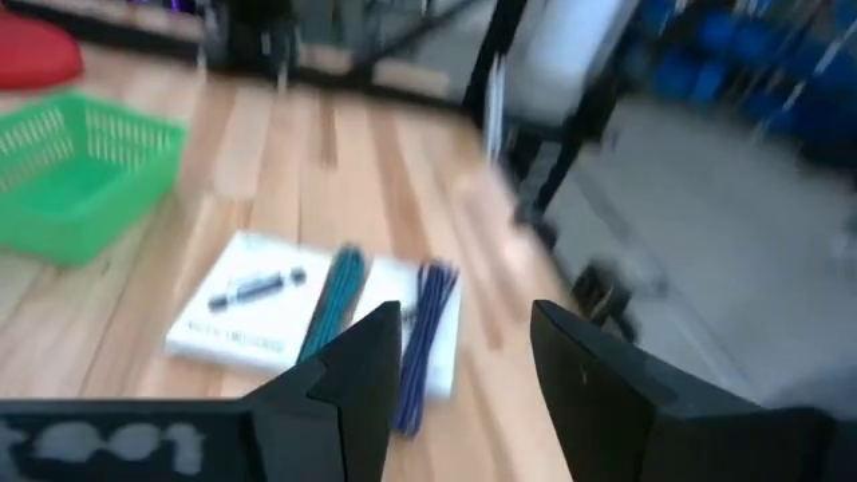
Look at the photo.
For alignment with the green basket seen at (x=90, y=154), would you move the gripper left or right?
Left.

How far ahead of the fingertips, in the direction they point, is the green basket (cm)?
30.5 centimetres.

